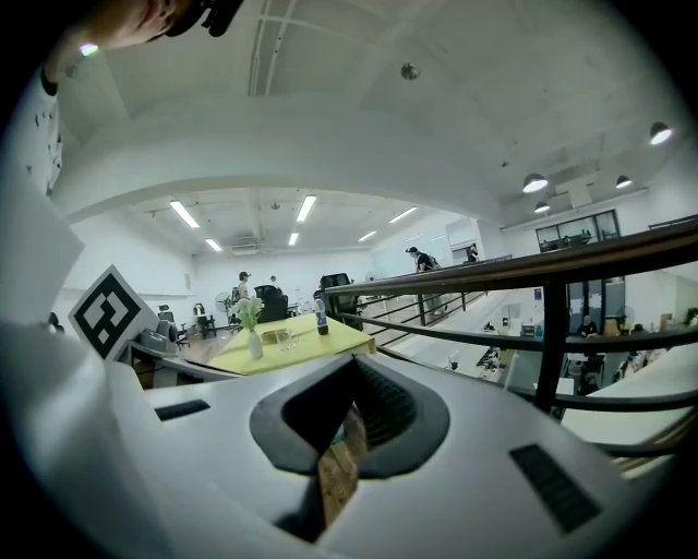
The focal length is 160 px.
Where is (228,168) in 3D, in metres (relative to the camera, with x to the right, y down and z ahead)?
(-1.145, -0.980, 1.147)

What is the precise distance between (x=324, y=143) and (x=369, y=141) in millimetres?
649

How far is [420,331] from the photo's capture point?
64.8cm

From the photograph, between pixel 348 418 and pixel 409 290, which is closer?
pixel 409 290

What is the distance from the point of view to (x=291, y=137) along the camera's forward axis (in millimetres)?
1392

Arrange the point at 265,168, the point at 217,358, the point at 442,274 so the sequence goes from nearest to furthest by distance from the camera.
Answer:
the point at 442,274 < the point at 217,358 < the point at 265,168

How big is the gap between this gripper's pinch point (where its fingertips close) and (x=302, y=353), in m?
0.695

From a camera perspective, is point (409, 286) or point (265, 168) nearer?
point (409, 286)

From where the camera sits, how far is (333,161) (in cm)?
163.0

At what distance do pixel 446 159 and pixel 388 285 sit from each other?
10.629 feet

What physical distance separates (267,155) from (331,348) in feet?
5.863

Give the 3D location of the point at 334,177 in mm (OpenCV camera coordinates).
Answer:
(-203, -1078, 1659)

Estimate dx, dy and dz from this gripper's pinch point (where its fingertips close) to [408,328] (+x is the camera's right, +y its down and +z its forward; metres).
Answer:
(0.261, 0.189, 0.602)

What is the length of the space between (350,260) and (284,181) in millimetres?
4392

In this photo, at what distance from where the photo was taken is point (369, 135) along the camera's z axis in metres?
1.803

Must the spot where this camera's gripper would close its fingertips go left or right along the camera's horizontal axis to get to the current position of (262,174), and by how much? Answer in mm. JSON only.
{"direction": "left", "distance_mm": 846}

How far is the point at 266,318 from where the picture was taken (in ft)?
5.543

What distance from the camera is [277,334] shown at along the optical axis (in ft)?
2.483

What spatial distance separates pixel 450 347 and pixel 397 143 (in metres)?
3.098

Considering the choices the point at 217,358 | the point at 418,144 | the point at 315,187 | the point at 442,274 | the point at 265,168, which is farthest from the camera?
the point at 418,144

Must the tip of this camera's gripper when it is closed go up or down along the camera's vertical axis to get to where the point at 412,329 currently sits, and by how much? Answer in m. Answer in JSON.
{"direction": "down", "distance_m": 0.187}

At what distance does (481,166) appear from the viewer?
272.2 centimetres

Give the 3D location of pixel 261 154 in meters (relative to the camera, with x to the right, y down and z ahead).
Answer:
(-0.895, -1.180, 1.278)

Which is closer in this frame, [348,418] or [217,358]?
[217,358]

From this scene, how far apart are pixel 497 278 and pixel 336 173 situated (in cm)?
183.3

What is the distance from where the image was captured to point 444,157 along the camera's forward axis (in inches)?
96.96

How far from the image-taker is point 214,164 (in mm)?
1077
